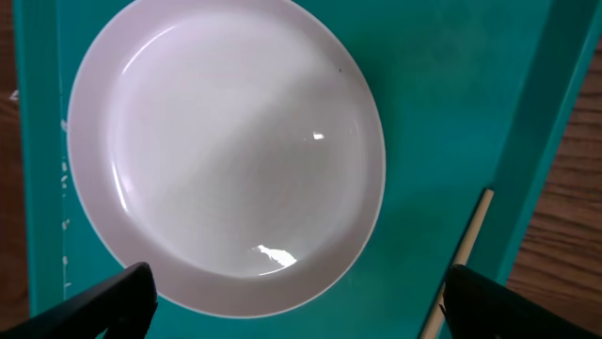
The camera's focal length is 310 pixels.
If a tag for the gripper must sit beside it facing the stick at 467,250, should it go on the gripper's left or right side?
Right.

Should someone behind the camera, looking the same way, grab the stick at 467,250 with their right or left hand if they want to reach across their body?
Left.

